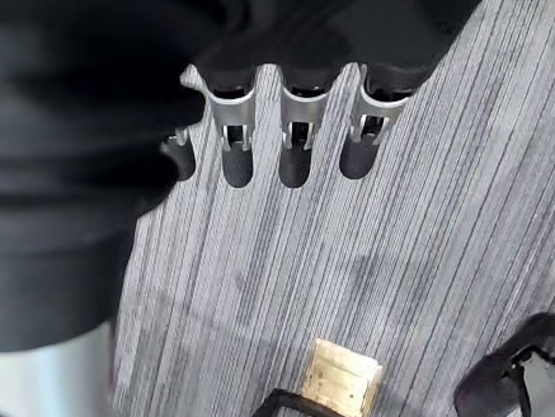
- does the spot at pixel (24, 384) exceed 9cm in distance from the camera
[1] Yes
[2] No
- 2
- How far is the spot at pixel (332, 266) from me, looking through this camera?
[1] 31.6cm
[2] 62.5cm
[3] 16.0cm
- 2
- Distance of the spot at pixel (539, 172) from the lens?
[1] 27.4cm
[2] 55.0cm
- 2
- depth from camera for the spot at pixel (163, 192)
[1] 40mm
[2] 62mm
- 2
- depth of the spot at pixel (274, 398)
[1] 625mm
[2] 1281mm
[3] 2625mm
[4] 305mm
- 1
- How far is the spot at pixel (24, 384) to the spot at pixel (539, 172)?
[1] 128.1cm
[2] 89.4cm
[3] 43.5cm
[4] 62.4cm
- 4
